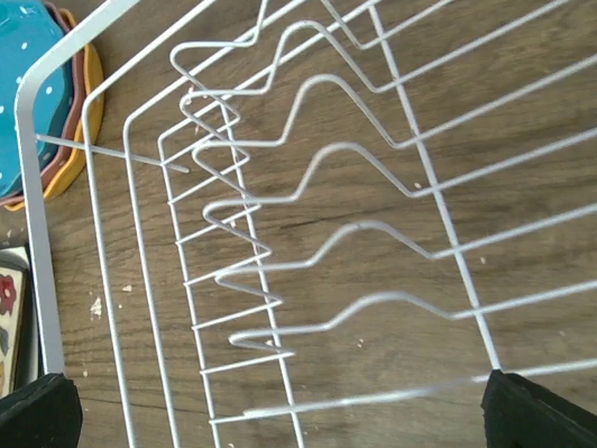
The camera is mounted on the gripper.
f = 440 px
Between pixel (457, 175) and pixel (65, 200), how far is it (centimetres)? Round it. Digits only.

34

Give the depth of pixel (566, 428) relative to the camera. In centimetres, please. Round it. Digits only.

7

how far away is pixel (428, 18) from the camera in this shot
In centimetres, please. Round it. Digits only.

26

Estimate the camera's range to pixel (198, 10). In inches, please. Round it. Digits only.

9

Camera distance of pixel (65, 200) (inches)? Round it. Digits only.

16

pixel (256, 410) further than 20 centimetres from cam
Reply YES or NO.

YES

